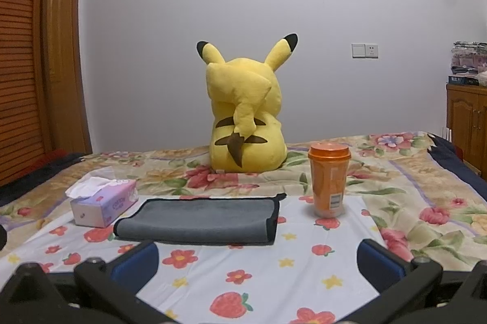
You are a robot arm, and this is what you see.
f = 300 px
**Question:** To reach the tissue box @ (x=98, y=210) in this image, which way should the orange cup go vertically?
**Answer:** Down.

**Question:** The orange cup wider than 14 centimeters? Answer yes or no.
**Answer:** No.

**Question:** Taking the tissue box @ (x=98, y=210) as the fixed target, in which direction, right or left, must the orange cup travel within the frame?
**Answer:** Left.

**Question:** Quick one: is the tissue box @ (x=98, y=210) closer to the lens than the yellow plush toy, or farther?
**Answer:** Closer.

